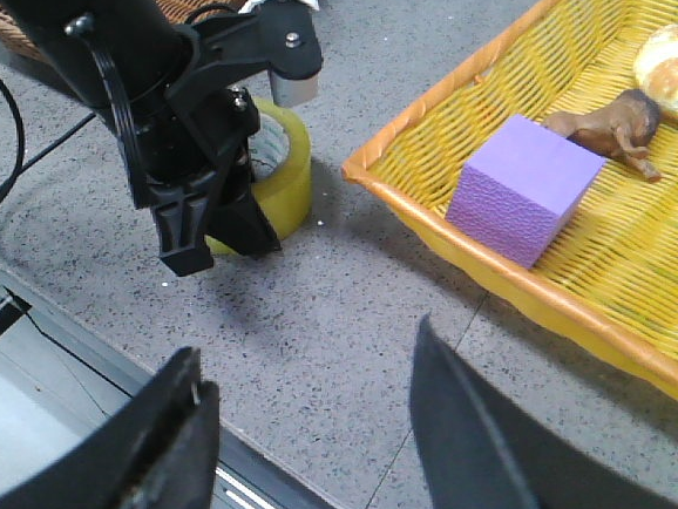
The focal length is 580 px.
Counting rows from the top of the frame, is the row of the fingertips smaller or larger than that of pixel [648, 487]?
The row number is smaller for the fingertips.
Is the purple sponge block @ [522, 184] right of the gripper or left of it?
Confirmed: right.
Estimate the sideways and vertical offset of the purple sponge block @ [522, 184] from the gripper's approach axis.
The gripper should go 4.7 in right and 0.8 in down.
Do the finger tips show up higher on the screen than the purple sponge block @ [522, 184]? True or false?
False.
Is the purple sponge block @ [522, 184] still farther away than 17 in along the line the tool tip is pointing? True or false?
false
